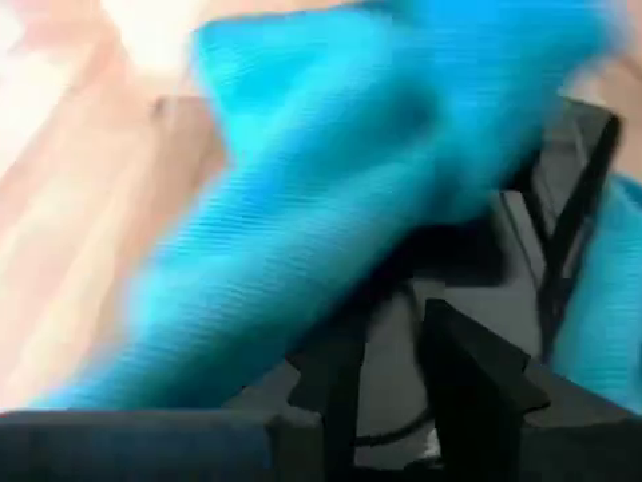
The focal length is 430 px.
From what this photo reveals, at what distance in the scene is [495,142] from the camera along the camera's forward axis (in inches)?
4.12

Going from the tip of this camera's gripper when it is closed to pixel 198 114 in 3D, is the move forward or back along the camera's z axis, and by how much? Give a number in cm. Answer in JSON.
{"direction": "forward", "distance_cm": 6.2}

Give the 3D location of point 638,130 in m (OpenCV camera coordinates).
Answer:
(0.112, -0.039, 0.143)

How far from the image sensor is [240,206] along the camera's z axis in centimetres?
9.5

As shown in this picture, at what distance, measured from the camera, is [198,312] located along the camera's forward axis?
0.085m

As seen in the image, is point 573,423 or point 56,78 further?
point 56,78

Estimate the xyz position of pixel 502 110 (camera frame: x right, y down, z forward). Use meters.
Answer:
(0.045, -0.032, 0.103)

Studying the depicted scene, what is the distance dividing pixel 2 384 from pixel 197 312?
7.4 centimetres

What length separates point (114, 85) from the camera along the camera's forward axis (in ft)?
0.607

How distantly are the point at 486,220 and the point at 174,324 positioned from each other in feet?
0.268

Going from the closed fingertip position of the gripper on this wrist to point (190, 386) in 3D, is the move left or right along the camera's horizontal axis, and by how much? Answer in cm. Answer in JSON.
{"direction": "left", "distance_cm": 4.3}

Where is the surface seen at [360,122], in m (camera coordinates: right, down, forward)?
(0.009, -0.028, 0.101)

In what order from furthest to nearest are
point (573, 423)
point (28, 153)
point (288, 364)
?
point (28, 153) > point (288, 364) > point (573, 423)

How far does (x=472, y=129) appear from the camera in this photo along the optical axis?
10.5 cm

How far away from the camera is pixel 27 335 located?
12.7cm

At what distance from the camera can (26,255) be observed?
143 millimetres

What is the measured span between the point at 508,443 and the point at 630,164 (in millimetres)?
123

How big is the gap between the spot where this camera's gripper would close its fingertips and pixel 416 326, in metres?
0.007

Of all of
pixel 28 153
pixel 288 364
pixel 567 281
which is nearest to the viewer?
pixel 288 364

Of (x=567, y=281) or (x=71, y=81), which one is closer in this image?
(x=567, y=281)

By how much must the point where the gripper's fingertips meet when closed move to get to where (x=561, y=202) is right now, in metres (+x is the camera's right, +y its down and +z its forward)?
(0.047, -0.031, 0.005)

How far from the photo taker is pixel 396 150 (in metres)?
0.104

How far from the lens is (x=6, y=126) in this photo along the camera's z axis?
178mm

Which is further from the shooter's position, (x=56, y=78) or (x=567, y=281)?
(x=56, y=78)

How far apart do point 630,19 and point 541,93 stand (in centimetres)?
12.2

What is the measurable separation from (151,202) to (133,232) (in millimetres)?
12
